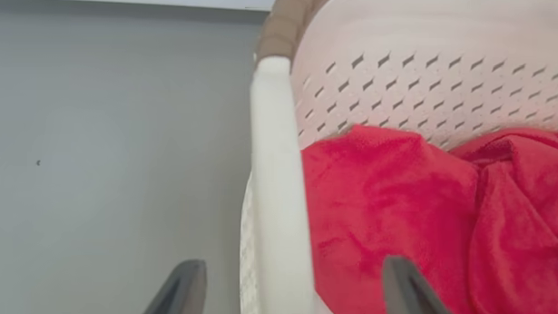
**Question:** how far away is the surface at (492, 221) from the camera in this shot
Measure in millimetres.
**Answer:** Somewhere near 248 millimetres.

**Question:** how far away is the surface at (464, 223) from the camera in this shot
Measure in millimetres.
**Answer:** Somewhere near 263 millimetres.

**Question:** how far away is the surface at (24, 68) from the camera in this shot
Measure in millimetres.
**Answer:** Somewhere near 294 millimetres.

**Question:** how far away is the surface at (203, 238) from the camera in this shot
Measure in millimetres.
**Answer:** Somewhere near 272 millimetres.

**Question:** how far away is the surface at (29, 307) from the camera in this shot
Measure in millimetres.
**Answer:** Somewhere near 238 millimetres.

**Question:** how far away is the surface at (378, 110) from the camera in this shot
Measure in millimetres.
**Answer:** Somewhere near 260 millimetres.

